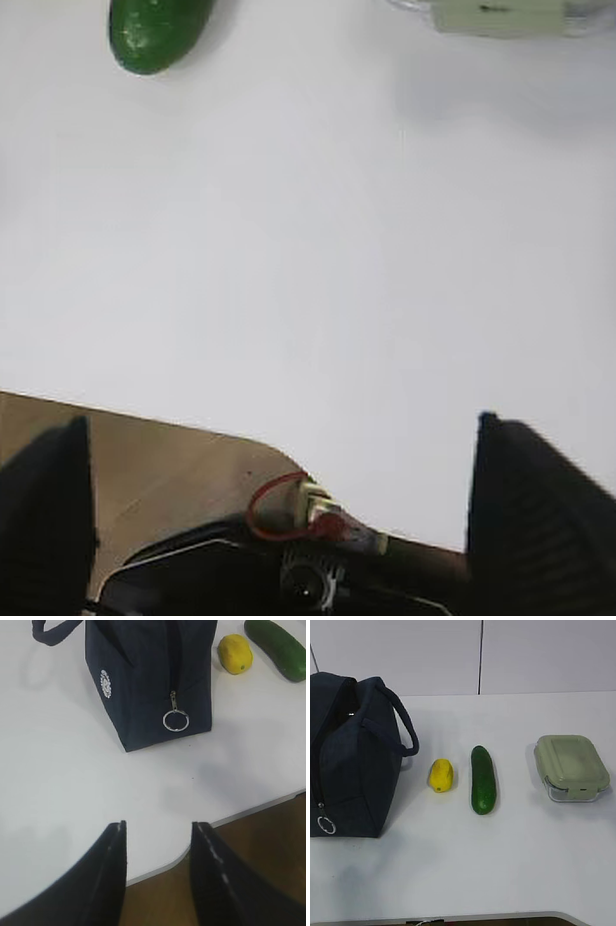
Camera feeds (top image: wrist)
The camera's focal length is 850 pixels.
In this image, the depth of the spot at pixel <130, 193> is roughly 15 in.
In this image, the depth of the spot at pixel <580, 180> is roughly 13 in.
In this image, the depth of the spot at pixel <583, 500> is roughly 4 in.
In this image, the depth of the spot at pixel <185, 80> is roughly 15 in.
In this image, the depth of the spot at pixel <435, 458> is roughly 13 in.
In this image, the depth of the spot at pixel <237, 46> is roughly 15 in.
